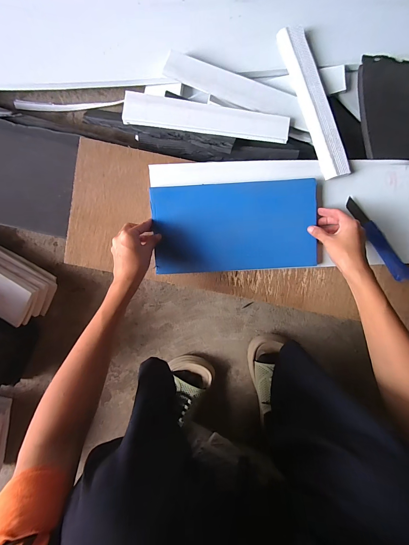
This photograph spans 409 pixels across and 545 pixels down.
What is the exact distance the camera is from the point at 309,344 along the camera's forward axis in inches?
22.89

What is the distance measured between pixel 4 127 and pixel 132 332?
45.2cm

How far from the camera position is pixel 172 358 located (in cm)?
57.5

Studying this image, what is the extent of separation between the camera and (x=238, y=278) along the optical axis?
19.65 inches

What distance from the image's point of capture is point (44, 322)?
55.4 centimetres

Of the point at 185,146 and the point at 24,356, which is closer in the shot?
the point at 185,146

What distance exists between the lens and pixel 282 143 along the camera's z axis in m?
0.457

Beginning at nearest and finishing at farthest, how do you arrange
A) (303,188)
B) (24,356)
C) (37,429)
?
(37,429), (303,188), (24,356)

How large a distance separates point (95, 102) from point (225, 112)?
0.274 metres

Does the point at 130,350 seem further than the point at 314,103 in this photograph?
Yes

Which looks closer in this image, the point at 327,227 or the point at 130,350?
the point at 327,227

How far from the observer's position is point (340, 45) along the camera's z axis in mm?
488

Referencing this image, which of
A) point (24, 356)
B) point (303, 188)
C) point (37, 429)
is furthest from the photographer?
point (24, 356)

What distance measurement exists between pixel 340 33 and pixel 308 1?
8.4 cm

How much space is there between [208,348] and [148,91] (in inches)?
20.85

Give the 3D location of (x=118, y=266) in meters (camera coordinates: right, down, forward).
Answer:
(-0.128, -0.010, 0.397)

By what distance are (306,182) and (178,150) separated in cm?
23.6

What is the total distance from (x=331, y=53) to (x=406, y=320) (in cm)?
51.4

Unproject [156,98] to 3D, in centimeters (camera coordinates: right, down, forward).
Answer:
(-8.3, -29.8, 45.5)

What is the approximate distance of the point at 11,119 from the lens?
0.480 m

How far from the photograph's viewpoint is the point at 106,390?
579 mm

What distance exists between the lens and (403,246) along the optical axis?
469 mm

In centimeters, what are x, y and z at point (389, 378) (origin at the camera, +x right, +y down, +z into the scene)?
(22.7, 13.0, 32.6)
